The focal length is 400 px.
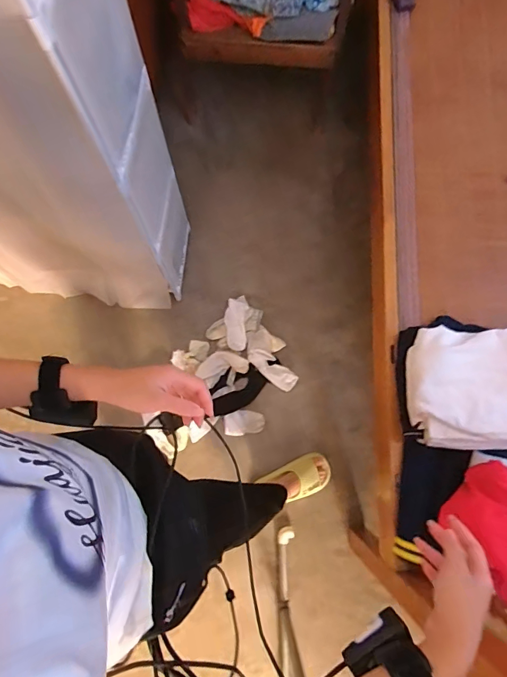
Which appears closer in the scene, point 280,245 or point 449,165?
point 449,165

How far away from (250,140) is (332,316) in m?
0.721

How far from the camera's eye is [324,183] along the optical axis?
58.00 inches

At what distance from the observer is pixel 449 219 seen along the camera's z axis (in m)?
0.994

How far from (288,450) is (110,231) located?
83.4 cm

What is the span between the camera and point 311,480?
3.794 ft

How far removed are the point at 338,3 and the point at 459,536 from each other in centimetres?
137.2

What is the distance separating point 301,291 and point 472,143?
2.007 feet

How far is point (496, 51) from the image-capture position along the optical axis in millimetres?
1145

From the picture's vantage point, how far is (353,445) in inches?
48.97

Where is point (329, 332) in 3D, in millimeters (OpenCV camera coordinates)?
(247, -17, 1322)

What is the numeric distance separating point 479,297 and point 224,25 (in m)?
1.072

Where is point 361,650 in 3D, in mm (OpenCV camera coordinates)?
(105, 305, 387)

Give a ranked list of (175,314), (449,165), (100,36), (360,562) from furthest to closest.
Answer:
(175,314) → (360,562) → (449,165) → (100,36)

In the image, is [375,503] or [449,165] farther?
[375,503]

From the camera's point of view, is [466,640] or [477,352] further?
[477,352]

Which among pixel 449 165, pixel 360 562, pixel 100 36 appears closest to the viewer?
pixel 100 36

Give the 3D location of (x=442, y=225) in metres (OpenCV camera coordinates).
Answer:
(0.455, -0.271, 0.997)

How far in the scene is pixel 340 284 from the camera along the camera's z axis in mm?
1375

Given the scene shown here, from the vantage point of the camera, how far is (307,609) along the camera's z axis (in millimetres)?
1129

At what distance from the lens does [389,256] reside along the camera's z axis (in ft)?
3.311

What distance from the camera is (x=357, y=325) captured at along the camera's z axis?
131.3 centimetres

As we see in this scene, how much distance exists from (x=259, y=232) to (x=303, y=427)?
699 mm
